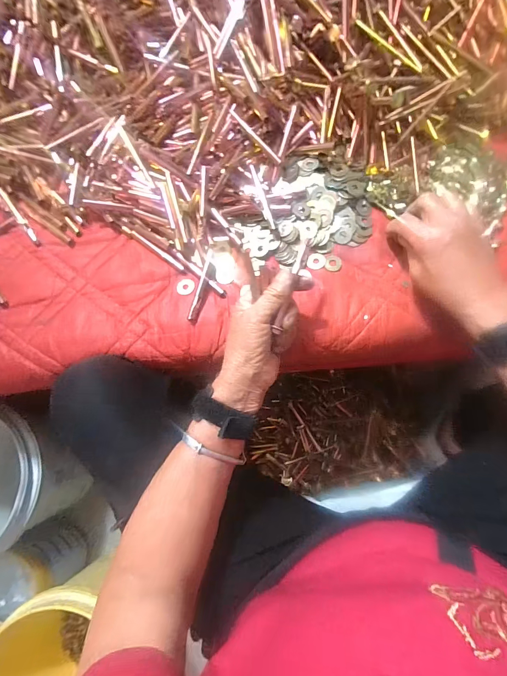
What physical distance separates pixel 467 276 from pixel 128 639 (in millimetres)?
414

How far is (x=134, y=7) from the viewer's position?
46.0 cm

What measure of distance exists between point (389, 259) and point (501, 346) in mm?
156

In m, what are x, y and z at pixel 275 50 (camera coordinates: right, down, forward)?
(0.028, -0.365, 0.414)

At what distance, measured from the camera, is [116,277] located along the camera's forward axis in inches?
16.62

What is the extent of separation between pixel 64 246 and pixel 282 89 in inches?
13.79

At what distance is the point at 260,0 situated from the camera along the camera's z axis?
40.2 centimetres

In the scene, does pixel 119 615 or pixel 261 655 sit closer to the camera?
pixel 261 655

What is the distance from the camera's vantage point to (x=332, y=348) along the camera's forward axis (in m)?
0.388

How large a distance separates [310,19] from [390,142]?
17.7cm

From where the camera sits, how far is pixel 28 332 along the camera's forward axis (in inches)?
16.05

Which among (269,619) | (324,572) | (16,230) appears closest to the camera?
(269,619)

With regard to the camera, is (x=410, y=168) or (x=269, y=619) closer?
(x=269, y=619)

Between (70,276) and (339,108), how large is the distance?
419 mm

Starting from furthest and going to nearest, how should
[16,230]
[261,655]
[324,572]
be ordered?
[16,230]
[324,572]
[261,655]

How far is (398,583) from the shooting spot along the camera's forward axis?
26.9cm

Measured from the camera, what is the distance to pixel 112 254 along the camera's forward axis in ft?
1.421

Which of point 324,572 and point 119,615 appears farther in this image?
point 324,572

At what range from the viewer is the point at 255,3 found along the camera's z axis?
0.404m

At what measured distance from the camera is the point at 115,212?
1.416ft

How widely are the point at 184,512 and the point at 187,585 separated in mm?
59

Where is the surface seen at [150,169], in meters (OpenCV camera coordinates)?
(-0.128, -0.210, 0.407)

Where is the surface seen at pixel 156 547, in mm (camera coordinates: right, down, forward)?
(-84, 181, 282)
